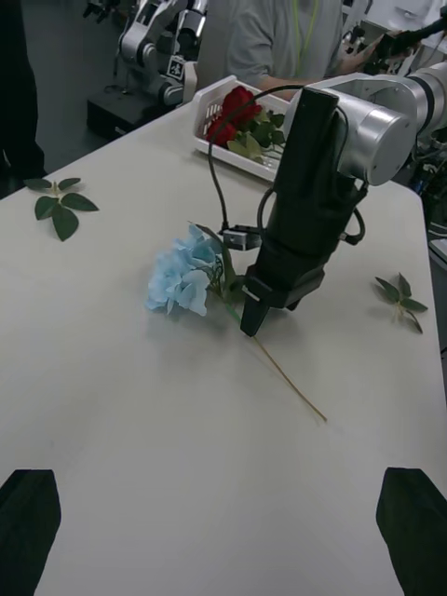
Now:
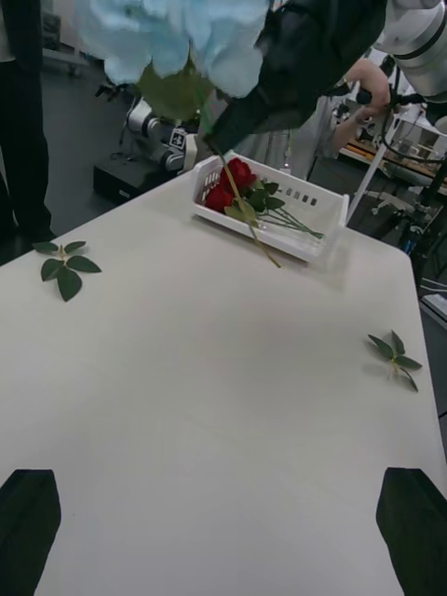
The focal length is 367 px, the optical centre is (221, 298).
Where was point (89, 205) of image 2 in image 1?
[83, 143]
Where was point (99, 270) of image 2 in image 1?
[96, 208]
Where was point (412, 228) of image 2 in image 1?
[425, 167]
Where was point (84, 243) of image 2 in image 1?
[79, 180]
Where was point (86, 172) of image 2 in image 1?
[78, 107]
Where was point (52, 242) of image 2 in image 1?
[45, 179]
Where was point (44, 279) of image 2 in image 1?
[38, 218]
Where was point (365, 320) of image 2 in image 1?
[372, 262]
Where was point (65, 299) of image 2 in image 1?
[62, 238]
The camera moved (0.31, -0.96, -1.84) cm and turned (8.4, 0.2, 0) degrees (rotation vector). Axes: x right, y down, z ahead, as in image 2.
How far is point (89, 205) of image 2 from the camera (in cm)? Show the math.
Same point in image 1: (83, 143)
Lens distortion: small
Without the rotation = (83, 143) rotated by (-8.4, -0.2, 0) degrees = (88, 203)
Shift in y = 203 - 205 = -2 px, too small to triangulate
Depth: about 236.1 cm
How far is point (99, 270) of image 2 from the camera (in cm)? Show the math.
Same point in image 1: (96, 208)
Lens distortion: small
Without the rotation = (96, 208) rotated by (-8.4, -0.2, 0) degrees = (98, 263)
Shift in y = 263 - 270 = -7 px, too small to triangulate
Depth: about 63.1 cm
